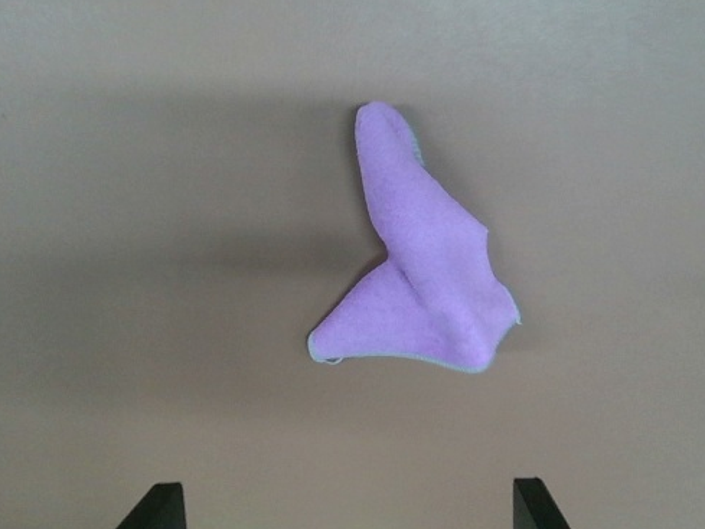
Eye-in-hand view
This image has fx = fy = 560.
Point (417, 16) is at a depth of 39.8 cm.
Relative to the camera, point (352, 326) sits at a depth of 46.0 cm.
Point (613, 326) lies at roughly 46.3 cm from the camera.
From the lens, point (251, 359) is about 50.9 cm away.
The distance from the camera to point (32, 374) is 53.6 cm.
